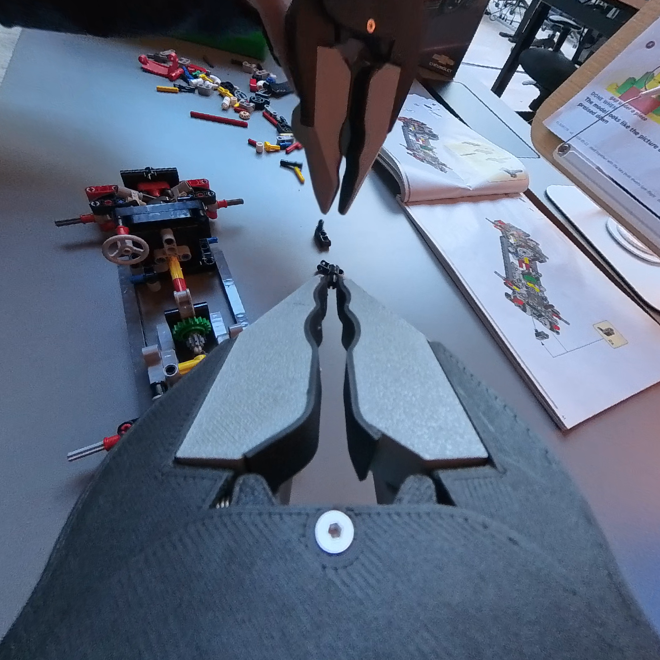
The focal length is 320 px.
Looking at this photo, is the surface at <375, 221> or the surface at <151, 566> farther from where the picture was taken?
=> the surface at <375, 221>
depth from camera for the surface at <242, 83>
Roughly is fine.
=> 17 in
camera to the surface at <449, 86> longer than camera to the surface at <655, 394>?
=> yes
